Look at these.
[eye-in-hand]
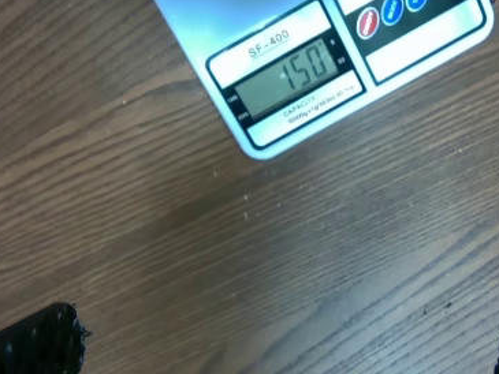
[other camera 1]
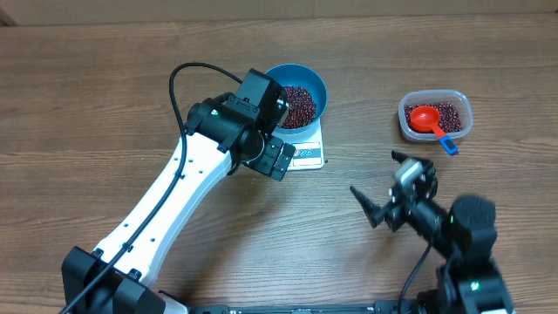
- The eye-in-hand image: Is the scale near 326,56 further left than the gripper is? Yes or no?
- No
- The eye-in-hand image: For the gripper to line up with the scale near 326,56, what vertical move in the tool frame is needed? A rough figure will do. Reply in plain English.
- I'd say 25 mm up.
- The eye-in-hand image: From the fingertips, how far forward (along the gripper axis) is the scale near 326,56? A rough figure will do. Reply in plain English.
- 166 mm from the fingertips.
